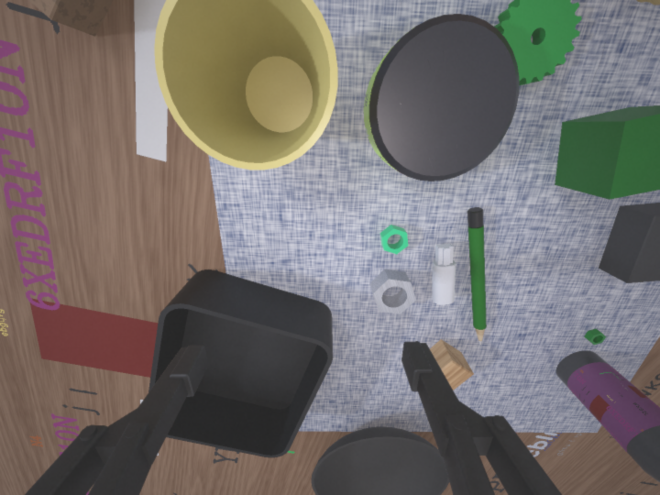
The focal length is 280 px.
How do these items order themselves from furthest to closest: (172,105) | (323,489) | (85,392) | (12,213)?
1. (323,489)
2. (85,392)
3. (12,213)
4. (172,105)

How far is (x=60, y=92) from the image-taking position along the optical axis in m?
0.182

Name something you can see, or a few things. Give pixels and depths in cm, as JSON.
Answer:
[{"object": "can", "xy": [442, 97], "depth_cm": 15.3}, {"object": "cup", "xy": [247, 77], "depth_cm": 17.5}, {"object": "pen", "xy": [478, 269], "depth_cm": 22.6}, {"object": "nut", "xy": [397, 245], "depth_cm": 22.2}, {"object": "tray", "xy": [246, 361], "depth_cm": 27.4}, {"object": "cube", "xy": [451, 363], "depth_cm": 24.3}]

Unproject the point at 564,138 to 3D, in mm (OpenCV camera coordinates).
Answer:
(163, -75, 192)

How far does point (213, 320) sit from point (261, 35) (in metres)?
0.220

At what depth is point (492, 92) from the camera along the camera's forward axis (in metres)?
0.152

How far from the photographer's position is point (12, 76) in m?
0.178

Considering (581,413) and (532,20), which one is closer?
(532,20)

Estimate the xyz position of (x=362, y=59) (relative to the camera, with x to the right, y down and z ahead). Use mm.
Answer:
(21, -119, 175)

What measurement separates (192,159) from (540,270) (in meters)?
0.297

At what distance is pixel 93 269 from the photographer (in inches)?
9.27

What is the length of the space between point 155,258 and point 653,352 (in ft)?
1.597

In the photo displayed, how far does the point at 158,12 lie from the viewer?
0.543 feet

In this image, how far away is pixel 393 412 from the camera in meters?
0.312

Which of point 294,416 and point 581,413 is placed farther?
point 581,413

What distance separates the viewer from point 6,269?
0.770 feet

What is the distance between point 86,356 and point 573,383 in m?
0.478

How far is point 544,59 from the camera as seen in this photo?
16.6cm
